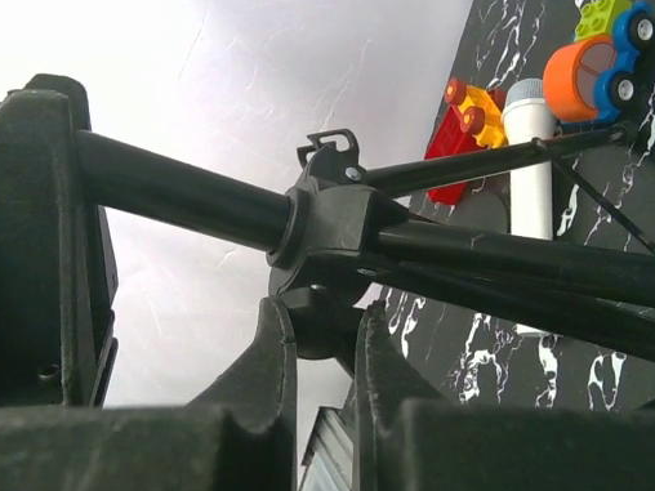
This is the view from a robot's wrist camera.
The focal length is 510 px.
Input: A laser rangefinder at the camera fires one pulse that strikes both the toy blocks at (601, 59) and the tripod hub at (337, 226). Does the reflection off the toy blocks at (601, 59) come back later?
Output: yes
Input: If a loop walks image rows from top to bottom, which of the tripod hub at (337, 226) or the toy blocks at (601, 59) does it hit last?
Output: the tripod hub
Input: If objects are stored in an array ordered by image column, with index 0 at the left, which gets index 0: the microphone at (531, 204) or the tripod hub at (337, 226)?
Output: the tripod hub
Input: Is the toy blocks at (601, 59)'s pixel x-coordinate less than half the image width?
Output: no
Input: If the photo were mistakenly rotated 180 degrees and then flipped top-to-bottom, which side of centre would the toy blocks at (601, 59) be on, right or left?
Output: left
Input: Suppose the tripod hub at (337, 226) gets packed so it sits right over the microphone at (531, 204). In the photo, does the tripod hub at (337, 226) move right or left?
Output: right
